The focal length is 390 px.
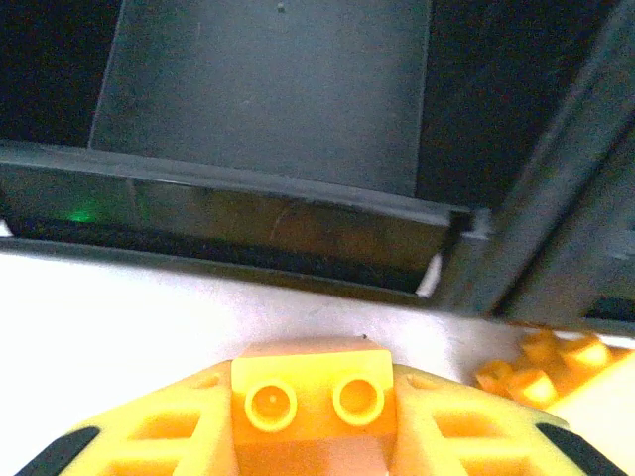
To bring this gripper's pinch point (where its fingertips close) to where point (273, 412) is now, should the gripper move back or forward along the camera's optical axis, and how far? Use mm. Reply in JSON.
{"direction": "back", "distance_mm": 21}

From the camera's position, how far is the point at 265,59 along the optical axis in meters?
0.123

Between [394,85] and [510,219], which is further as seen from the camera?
[394,85]

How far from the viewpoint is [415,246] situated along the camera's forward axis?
77mm

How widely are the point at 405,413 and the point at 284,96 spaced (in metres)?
0.095

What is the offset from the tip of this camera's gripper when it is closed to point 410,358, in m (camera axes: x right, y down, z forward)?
(0.028, -0.001, 0.020)

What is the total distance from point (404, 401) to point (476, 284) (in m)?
0.027

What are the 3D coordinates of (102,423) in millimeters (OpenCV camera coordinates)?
(-35, 31, 64)

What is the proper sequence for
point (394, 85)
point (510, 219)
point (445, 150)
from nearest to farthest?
point (510, 219) < point (445, 150) < point (394, 85)

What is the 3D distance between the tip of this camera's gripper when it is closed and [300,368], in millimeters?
23

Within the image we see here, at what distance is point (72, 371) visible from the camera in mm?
107

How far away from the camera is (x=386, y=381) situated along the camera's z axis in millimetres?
74

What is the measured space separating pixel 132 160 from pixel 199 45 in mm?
68

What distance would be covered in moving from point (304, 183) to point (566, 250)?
0.050 meters

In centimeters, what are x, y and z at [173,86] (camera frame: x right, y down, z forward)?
(-4.3, -4.7, 12.0)

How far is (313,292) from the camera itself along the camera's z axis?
8.5 cm

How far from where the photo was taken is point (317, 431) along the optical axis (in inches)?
2.83

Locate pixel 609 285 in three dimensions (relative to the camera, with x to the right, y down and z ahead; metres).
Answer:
(0.059, 0.009, 0.076)

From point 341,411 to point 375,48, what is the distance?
0.110 m

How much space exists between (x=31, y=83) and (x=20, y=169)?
0.112 ft

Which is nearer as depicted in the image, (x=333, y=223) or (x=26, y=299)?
(x=333, y=223)

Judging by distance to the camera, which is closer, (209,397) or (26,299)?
(209,397)

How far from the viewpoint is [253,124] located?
0.393 ft

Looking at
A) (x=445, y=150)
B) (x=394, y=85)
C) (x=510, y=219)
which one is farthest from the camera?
(x=394, y=85)

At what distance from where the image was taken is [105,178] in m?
0.072

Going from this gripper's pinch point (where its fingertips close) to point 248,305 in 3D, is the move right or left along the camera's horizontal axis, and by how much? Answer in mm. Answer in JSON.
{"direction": "left", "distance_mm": 19}

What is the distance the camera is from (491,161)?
0.074 m
